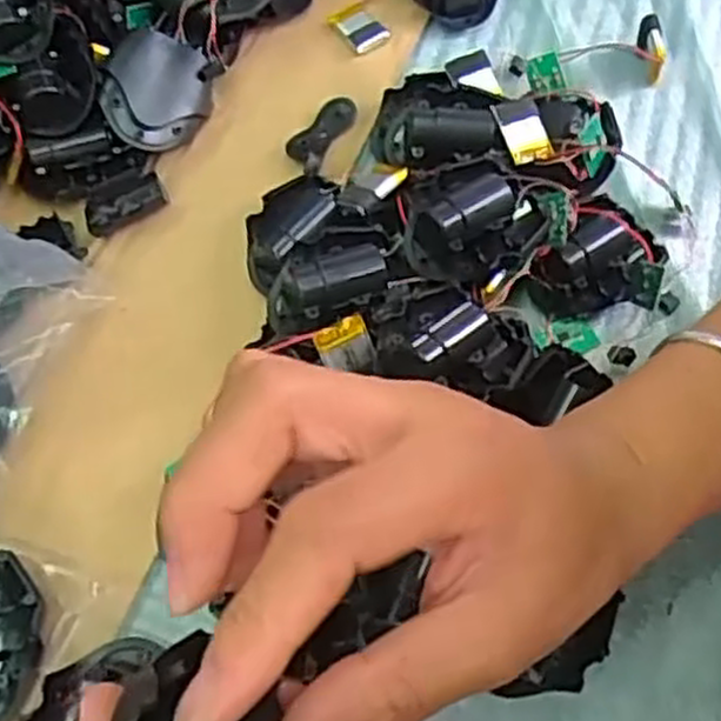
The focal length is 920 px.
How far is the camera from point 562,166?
408mm

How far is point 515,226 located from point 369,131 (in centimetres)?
10.9

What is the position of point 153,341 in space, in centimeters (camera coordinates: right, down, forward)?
(-9.0, -1.0, 42.1)

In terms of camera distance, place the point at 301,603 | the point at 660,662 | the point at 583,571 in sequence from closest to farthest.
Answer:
the point at 301,603, the point at 583,571, the point at 660,662

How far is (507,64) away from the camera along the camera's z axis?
1.530ft

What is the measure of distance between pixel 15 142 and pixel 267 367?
0.286 metres

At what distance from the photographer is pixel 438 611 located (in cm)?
23.1

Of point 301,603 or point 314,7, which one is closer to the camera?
point 301,603

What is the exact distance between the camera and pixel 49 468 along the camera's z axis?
0.402 m

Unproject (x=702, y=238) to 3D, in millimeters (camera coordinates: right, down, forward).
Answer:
(161, -57, 417)

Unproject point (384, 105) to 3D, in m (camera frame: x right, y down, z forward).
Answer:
(0.012, -0.127, 0.448)

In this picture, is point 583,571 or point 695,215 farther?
point 695,215

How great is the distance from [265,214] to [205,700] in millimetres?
253

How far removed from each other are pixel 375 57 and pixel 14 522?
0.277 meters

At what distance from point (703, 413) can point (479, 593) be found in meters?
0.108

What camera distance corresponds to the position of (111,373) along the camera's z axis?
1.368 feet

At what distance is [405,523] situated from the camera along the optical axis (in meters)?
0.213

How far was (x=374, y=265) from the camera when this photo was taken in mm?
382

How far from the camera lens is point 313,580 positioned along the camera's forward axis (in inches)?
7.98

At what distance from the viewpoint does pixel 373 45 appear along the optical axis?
0.474m

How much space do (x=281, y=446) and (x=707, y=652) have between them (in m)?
0.215

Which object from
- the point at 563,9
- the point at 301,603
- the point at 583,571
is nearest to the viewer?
the point at 301,603
